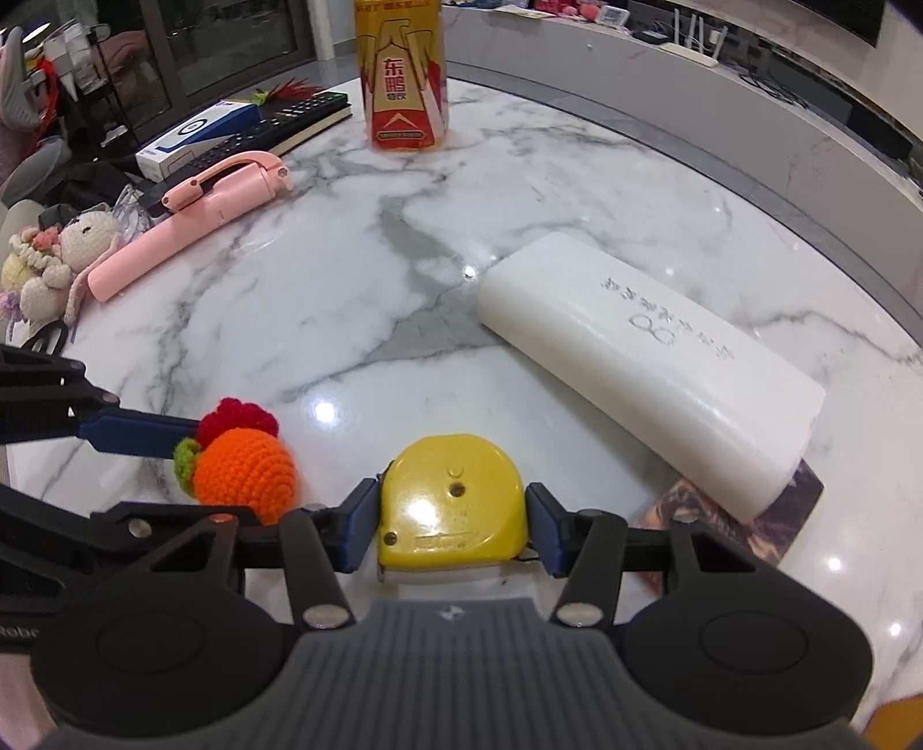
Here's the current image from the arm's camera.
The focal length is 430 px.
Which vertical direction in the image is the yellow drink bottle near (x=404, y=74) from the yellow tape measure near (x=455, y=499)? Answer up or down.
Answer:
Up
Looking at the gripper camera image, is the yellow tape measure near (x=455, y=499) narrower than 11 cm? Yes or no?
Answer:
Yes
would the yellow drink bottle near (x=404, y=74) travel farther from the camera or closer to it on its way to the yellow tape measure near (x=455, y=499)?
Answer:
Closer
